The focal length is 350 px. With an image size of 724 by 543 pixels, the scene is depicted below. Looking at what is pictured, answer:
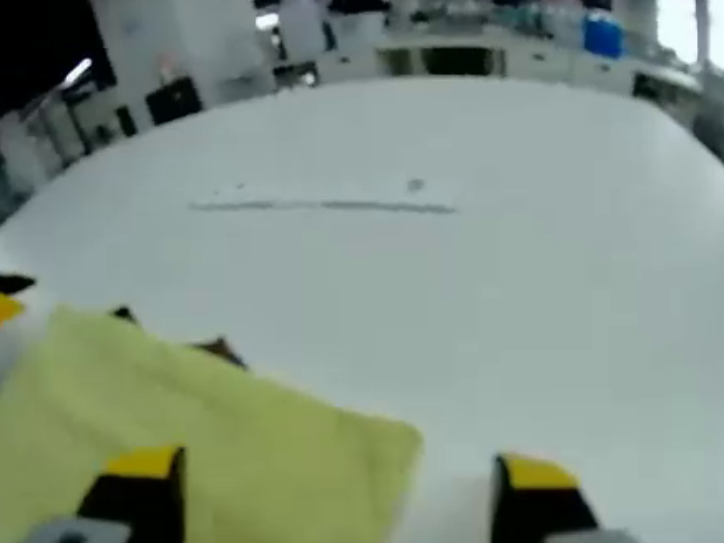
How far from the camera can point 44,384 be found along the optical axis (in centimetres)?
18.7

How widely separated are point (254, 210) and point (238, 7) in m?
3.130

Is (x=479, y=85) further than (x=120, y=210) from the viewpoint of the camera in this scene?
Yes

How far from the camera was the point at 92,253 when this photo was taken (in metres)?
0.355

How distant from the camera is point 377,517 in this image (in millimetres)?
113

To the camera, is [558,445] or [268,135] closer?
[558,445]

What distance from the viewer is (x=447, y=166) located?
337 millimetres

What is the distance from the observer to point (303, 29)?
186.0 centimetres

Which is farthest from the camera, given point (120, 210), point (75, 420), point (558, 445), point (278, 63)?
point (278, 63)

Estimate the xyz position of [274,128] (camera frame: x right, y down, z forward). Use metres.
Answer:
(-0.151, -0.258, 0.576)

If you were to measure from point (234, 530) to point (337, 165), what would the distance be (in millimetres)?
356

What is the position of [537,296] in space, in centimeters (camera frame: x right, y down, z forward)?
(10.6, 1.4, 19.2)

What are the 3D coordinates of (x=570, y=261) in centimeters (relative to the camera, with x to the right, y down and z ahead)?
(14.3, -0.9, 20.9)

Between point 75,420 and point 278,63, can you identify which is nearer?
point 75,420

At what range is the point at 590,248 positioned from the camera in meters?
0.215

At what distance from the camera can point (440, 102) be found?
54.3 cm

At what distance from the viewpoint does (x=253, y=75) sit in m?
2.418

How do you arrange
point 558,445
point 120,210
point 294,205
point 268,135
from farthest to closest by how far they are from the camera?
point 268,135, point 120,210, point 294,205, point 558,445

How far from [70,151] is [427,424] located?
6.301 m

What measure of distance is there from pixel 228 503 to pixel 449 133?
0.437m

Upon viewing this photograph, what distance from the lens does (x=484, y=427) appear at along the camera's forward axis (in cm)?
13.9

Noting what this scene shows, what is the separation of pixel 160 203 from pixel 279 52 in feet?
7.510

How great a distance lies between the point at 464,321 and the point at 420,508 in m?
0.104
